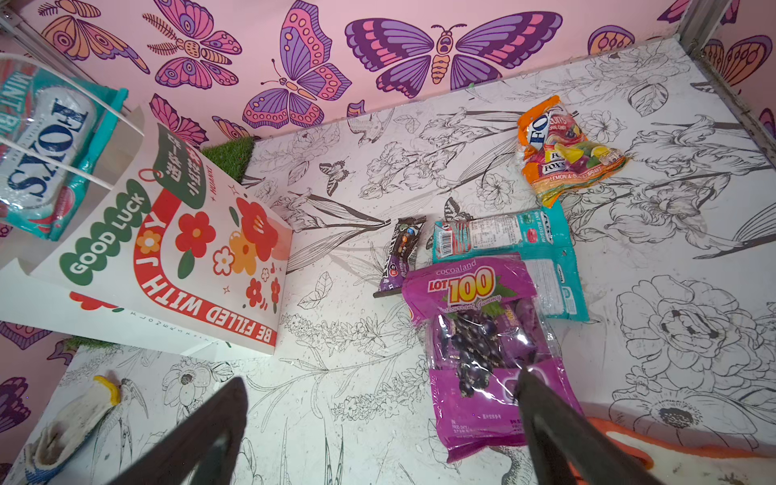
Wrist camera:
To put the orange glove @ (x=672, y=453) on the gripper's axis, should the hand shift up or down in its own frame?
down
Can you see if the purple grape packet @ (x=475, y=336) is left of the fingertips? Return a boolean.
false
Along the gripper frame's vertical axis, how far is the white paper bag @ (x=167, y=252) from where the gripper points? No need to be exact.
4 centimeters down
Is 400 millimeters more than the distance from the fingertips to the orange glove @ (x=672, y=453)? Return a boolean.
true
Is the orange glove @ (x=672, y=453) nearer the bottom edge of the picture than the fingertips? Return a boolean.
true
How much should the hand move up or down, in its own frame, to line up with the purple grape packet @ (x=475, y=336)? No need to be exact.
10 centimeters down
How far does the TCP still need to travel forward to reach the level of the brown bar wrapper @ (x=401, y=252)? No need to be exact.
27 centimeters
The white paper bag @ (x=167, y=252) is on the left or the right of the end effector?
left
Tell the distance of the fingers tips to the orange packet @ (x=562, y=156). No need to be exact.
37 centimeters
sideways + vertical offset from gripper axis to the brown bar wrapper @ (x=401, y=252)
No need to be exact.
3 centimeters to the right / 10 centimeters down
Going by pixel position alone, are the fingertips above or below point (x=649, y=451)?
above
